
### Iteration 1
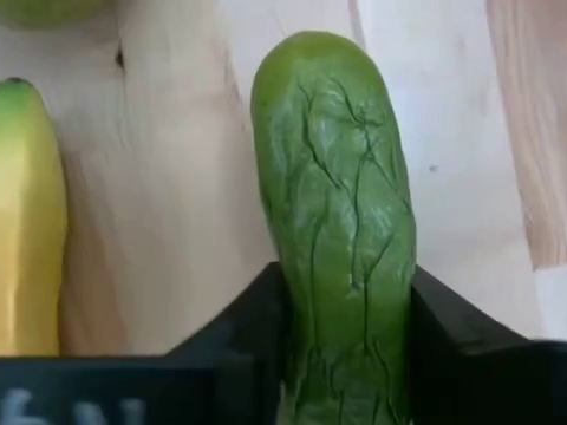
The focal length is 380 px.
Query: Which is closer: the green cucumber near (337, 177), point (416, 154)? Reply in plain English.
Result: Pretty sure it's the green cucumber near (337, 177).

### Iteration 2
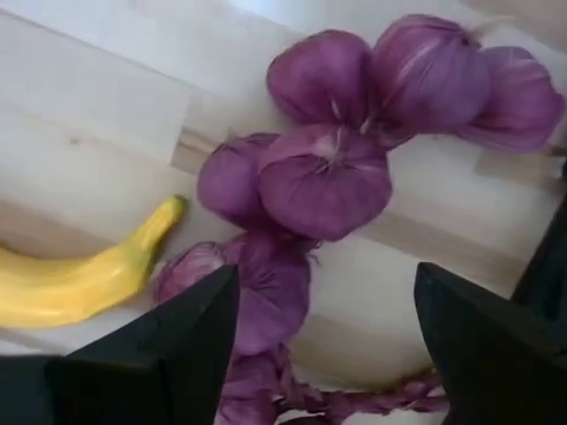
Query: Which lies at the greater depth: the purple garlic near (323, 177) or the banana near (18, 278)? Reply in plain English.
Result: It's the banana.
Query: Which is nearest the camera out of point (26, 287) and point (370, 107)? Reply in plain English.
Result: Going with point (370, 107).
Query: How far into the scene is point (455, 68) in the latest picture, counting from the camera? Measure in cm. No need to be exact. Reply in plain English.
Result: 14 centimeters.
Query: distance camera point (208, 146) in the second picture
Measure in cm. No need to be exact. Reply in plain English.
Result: 21 centimeters, roughly.
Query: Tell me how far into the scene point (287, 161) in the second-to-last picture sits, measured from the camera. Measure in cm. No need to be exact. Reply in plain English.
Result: Approximately 8 centimeters.
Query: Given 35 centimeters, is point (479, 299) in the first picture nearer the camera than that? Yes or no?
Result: Yes.
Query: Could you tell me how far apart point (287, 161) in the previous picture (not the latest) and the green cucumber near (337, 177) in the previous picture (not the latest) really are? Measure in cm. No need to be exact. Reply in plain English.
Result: approx 1 centimeter
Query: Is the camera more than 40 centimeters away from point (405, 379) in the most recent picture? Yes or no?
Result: No.
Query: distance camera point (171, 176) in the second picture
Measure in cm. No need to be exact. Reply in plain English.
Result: Roughly 21 centimeters from the viewpoint.
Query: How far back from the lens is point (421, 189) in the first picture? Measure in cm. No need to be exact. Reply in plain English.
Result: Somewhere near 14 centimeters.
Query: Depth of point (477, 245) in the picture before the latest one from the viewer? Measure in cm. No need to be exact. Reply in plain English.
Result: The camera is 14 centimeters from point (477, 245) in the picture before the latest one.
